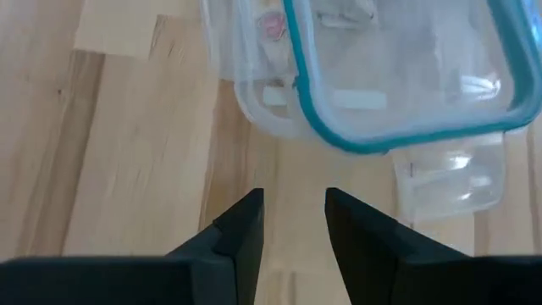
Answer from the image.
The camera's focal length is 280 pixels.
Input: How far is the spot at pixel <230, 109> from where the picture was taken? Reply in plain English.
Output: The spot at pixel <230, 109> is at a depth of 17.2 cm.
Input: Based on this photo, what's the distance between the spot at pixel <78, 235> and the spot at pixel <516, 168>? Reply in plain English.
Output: The spot at pixel <516, 168> lies at a distance from the spot at pixel <78, 235> of about 28.7 cm.
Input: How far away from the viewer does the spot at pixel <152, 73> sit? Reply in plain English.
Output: The spot at pixel <152, 73> is at a depth of 16.9 cm.
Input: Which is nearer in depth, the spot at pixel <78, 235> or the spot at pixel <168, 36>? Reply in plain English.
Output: Looking at the spot at pixel <78, 235> and the spot at pixel <168, 36>, what sits nearer the lens is the spot at pixel <78, 235>.
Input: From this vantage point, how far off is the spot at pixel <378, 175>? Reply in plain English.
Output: The depth of the spot at pixel <378, 175> is 17.9 cm.
